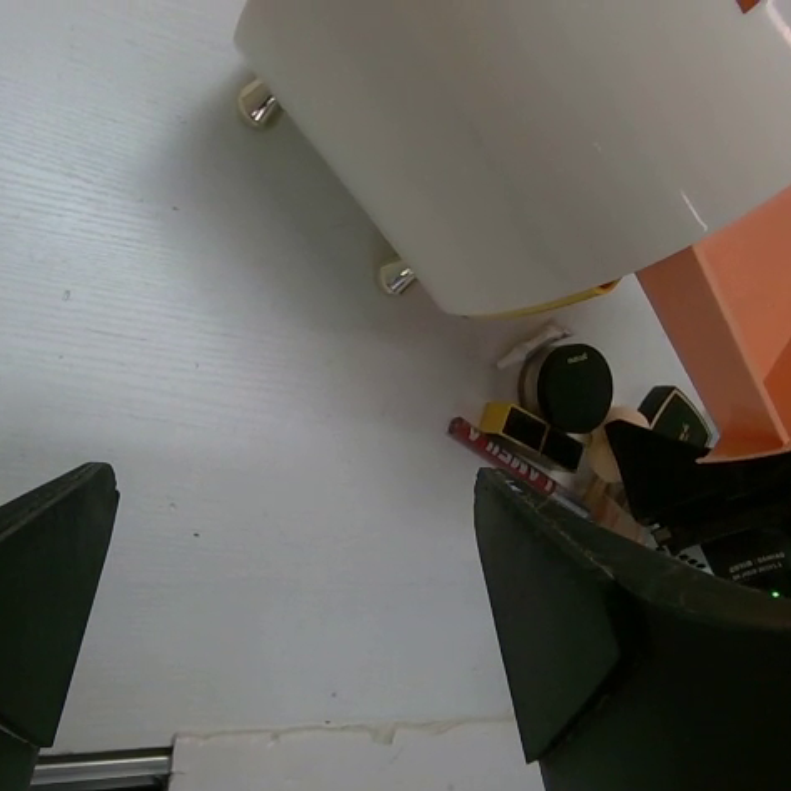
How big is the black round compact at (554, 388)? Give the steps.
Real span ≈ 6.7 cm
Edges: (519, 388), (611, 388)
Span in pixels = 611 - 519 = 92 px
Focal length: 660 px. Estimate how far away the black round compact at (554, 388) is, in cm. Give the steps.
Distance from the camera = focal length · real span / span in pixels = 660 · 6.7 / 92 = 48.1 cm
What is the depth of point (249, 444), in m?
0.376
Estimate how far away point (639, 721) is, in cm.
7.3
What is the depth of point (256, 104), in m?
0.358
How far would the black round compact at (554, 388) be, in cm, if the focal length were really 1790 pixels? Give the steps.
Distance from the camera = focal length · real span / span in pixels = 1790 · 6.7 / 92 = 130.4 cm
